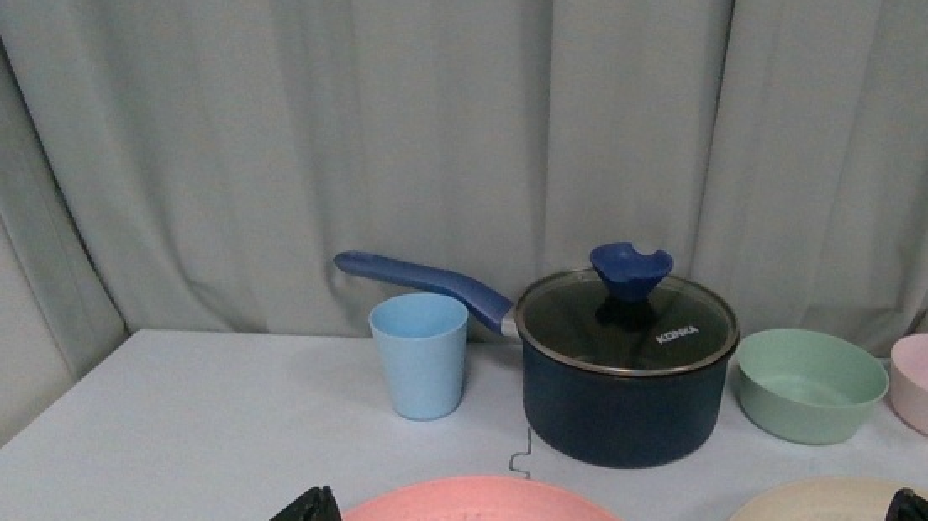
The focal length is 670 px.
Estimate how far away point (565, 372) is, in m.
0.469
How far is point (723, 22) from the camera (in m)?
0.472
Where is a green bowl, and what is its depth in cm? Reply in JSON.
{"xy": [809, 385], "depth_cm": 59.9}
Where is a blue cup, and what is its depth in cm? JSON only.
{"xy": [416, 343], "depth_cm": 49.7}
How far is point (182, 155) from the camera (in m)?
0.554
